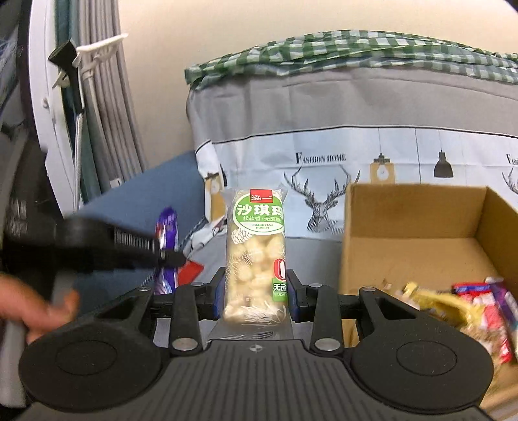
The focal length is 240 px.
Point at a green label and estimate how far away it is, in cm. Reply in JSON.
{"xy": [258, 218], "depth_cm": 15.9}
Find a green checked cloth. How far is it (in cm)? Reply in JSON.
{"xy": [315, 51], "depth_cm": 50.0}
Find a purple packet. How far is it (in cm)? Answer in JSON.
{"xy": [166, 231], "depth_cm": 24.3}
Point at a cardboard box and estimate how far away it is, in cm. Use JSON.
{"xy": [437, 237], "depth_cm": 35.1}
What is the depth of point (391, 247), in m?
0.36
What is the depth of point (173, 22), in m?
0.68
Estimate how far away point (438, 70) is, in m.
0.41
